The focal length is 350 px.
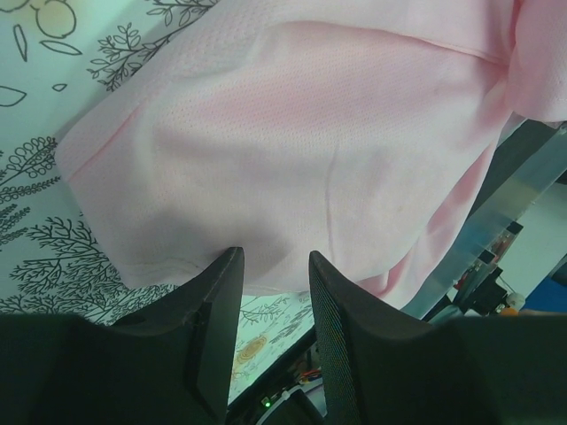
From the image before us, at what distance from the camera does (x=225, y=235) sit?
0.465 feet

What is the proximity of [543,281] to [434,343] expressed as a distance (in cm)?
261.6

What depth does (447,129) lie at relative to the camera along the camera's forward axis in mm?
173

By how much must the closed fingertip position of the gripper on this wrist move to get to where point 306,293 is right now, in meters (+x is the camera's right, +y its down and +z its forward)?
(0.024, 0.041, 0.115)

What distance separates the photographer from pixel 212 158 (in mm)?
119

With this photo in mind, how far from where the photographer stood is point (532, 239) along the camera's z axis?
2121mm

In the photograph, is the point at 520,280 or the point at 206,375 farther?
the point at 520,280

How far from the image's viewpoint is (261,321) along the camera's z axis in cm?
24.4

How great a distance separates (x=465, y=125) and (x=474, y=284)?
0.908m

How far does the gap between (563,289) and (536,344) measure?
8.923 feet

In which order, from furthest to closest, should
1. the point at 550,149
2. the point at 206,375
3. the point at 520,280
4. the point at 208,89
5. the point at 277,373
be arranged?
1. the point at 520,280
2. the point at 550,149
3. the point at 277,373
4. the point at 208,89
5. the point at 206,375

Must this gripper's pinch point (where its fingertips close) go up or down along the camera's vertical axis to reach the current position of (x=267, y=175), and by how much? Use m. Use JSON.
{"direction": "up", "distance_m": 0.034}

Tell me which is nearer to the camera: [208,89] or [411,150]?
[208,89]

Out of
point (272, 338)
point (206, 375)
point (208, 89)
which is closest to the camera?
point (206, 375)

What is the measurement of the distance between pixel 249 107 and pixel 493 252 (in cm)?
97.0

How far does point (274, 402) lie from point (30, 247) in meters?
0.291

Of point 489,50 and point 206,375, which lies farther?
point 489,50

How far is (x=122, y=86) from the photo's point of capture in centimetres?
9.2

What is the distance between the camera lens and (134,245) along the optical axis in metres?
0.120

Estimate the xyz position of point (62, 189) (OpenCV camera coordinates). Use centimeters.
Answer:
(-6.3, -0.8, 10.1)

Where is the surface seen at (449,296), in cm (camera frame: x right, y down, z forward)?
(52.5, 24.4, 104.7)

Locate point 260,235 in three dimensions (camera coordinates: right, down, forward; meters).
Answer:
(-0.007, 0.009, 0.152)

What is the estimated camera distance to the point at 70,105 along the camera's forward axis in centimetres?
8.9

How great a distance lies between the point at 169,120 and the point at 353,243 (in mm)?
113

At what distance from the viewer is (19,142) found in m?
0.087

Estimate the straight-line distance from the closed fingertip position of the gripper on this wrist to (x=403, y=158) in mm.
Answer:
77

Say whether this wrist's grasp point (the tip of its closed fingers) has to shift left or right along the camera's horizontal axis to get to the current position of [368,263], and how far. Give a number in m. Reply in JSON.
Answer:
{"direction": "right", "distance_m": 0.051}
